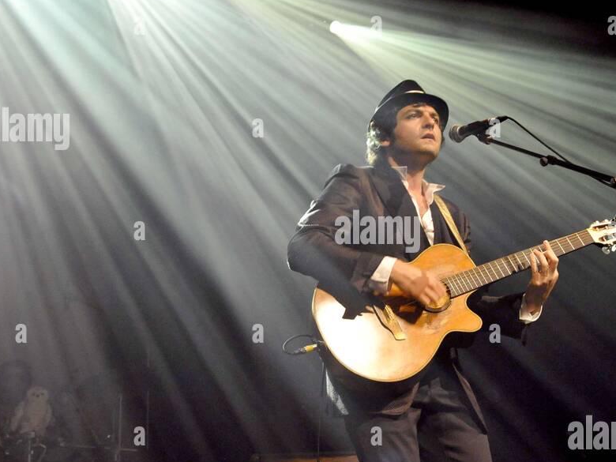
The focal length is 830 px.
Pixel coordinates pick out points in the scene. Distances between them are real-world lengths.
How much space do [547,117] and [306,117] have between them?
185 centimetres

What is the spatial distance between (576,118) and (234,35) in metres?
2.68

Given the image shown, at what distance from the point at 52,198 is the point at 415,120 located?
4.13m

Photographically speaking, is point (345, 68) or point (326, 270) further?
point (345, 68)

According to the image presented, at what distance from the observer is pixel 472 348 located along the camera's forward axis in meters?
6.01

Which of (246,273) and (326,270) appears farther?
(246,273)

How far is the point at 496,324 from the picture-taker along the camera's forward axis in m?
3.93

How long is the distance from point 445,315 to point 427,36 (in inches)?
125

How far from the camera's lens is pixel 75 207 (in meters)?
7.19

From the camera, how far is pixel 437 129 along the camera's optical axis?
4.10 meters

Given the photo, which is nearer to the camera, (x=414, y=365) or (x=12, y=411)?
(x=414, y=365)

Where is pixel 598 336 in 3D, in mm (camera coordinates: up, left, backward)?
(-790, -2172, -6024)

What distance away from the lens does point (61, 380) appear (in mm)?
6886

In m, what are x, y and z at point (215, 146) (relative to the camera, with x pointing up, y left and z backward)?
(0.66, 0.72, -6.61)

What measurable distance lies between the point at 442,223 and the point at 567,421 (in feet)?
8.79

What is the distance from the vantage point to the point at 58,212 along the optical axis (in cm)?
719

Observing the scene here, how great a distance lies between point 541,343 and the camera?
605 cm

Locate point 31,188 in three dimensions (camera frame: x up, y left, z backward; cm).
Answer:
(35, 231, -722)

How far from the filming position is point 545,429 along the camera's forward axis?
5.83m

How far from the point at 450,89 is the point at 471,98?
18 cm

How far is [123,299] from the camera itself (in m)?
7.08
